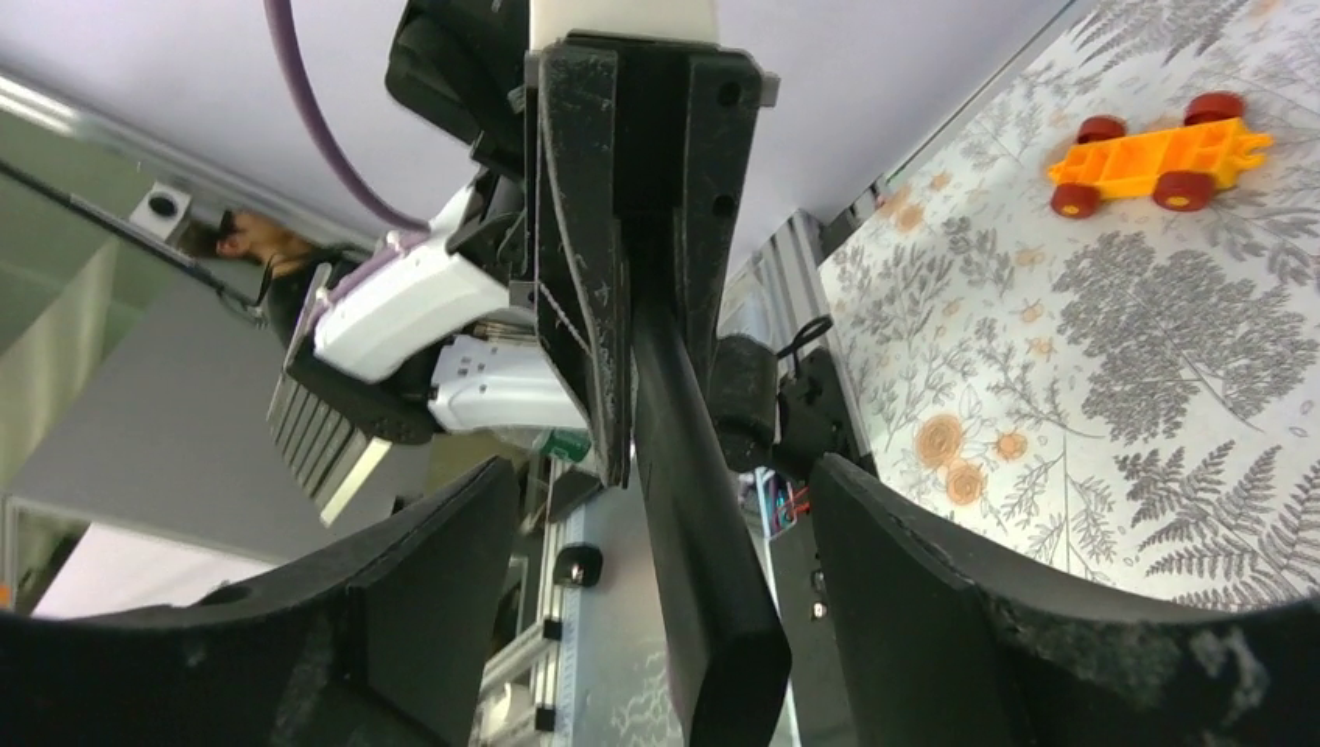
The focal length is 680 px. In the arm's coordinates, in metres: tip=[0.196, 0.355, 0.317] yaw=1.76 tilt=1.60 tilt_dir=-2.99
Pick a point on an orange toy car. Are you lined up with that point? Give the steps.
Orange toy car: pixel (1176, 164)
Spot straight below the gripper: (662, 463)
Error right in the image ≈ 0.107 m
Error up in the image ≈ 0.262 m
Image right, in the arm's axes = (cos(yaw), sin(yaw)) = (cos(1.76), sin(1.76)) = (-0.188, 0.982)
Image up, in the arm's axes = (-sin(yaw), cos(yaw)) = (-0.982, -0.188)
Move = error right · image right + error up · image up = 0.107 · (-0.188, 0.982) + 0.262 · (-0.982, -0.188) = (-0.277, 0.056) m
Goal = tip + move = (0.196, 0.355) + (-0.277, 0.056) = (-0.081, 0.411) m
Distance to move = √((-0.277)² + 0.056²) = 0.283 m
Lined up (within 0.02 m)? 0.283 ≥ 0.02, so no
